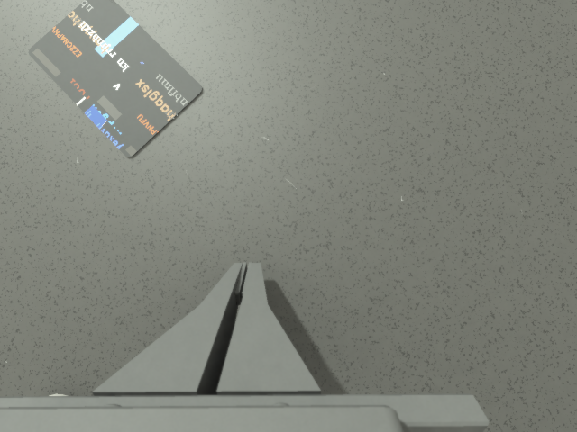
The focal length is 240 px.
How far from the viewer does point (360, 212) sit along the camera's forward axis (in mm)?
121

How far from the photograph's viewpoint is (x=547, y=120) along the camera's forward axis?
0.403 feet

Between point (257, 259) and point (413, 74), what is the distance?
0.412 ft

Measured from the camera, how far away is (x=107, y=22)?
0.436ft

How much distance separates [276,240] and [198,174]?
0.173ft

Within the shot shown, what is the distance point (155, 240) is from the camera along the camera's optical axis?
122 mm

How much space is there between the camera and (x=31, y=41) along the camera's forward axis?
134 mm

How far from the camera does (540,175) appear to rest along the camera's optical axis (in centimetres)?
12.0

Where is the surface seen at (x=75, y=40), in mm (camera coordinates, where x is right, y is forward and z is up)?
(-116, 132, 96)

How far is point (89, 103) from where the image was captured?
129mm

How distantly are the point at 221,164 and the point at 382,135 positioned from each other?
84 millimetres

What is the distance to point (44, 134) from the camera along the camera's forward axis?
0.13 meters

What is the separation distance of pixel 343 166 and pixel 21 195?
167 millimetres

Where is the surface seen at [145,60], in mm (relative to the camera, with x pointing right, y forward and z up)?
(-77, 130, 84)

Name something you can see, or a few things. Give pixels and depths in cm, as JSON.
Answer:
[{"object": "card", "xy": [115, 73], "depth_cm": 13.0}]
